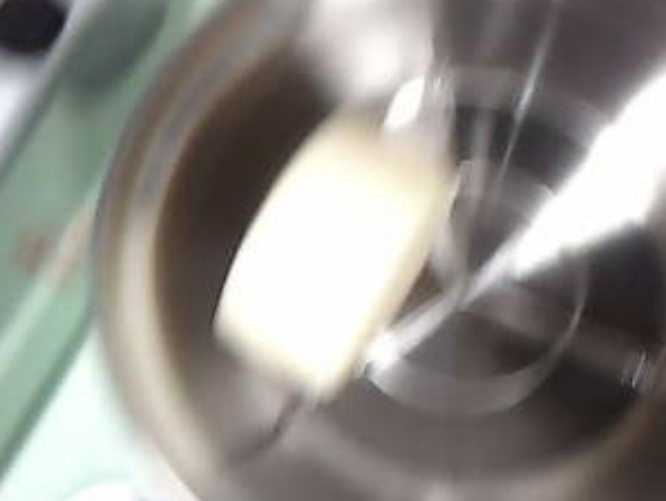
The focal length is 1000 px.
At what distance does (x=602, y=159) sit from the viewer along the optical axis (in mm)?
234

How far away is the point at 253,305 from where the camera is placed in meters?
0.222

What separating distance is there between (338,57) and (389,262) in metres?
0.045

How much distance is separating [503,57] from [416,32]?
0.021 metres

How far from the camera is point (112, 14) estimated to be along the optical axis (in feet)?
0.771

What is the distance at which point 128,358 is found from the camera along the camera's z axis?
207mm

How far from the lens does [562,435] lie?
8.98 inches

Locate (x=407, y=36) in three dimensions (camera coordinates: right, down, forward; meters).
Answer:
(0.016, -0.046, 0.224)

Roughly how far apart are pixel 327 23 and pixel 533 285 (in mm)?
81

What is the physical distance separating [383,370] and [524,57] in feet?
0.260

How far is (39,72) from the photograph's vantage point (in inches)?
8.93

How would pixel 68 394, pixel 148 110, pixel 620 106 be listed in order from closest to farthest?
pixel 148 110 → pixel 620 106 → pixel 68 394

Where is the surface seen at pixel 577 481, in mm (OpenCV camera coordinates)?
(54, 51, 218)

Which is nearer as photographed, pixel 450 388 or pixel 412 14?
pixel 412 14

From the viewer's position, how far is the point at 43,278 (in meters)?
0.265

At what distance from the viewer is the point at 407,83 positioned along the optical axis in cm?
23.4

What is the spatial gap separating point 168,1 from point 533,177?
0.099 meters

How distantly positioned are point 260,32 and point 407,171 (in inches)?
1.77

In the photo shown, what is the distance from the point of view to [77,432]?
11.53 inches

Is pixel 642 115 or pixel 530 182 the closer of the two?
pixel 642 115

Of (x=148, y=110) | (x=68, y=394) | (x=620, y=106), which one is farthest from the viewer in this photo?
(x=68, y=394)

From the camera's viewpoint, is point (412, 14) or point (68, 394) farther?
point (68, 394)

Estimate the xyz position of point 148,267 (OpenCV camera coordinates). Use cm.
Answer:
(-3.9, 0.4, 21.3)
